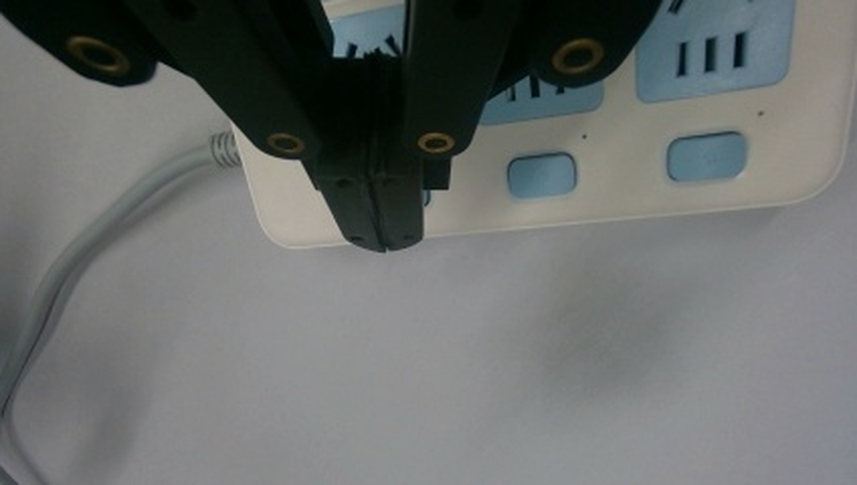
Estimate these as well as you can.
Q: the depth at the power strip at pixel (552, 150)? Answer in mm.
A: roughly 124 millimeters
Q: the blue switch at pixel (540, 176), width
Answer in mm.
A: roughly 12 millimeters
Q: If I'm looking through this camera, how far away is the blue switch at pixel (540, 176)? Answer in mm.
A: roughly 126 millimeters
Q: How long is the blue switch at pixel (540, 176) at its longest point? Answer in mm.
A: roughly 19 millimeters
